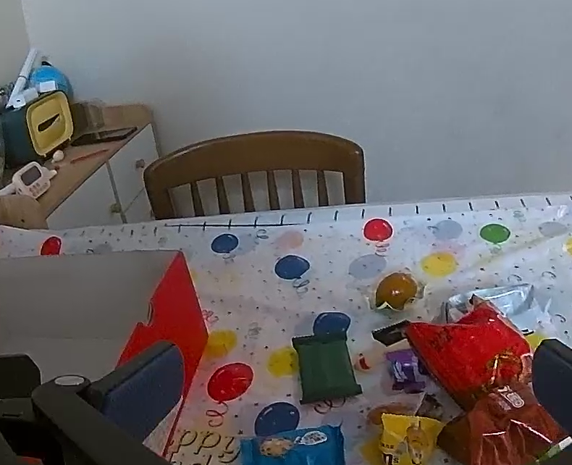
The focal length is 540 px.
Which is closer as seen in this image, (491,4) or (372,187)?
(491,4)

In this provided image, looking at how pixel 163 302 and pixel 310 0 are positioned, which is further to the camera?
pixel 310 0

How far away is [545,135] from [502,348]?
1.100 metres

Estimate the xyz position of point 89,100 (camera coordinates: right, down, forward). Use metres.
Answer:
(-0.559, -0.362, 1.427)

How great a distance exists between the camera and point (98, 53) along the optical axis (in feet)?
4.474

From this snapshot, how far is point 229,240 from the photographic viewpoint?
2.463ft

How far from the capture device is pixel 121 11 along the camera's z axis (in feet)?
4.279

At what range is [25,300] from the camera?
0.585 metres

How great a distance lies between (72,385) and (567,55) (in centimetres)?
141.9

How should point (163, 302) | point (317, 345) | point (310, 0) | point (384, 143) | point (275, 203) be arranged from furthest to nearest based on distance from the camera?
point (384, 143), point (310, 0), point (275, 203), point (317, 345), point (163, 302)

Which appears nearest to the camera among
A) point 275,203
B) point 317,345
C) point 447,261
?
point 317,345

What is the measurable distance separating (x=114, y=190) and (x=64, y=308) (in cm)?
64.6

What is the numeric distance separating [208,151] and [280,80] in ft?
1.236

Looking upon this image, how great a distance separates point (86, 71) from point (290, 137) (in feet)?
2.340

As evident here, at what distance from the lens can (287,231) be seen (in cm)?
74.7

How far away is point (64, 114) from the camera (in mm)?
1253

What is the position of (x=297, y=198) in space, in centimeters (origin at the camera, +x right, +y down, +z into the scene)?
(2.3, -6.9, 111.2)

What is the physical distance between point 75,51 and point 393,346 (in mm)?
1278

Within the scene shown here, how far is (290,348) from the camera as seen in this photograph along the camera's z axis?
532 millimetres

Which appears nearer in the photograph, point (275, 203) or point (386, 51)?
point (275, 203)

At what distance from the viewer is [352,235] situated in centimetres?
70.7

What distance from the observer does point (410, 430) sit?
0.369 metres

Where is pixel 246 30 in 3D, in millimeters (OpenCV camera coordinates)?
(-108, -500, 1292)
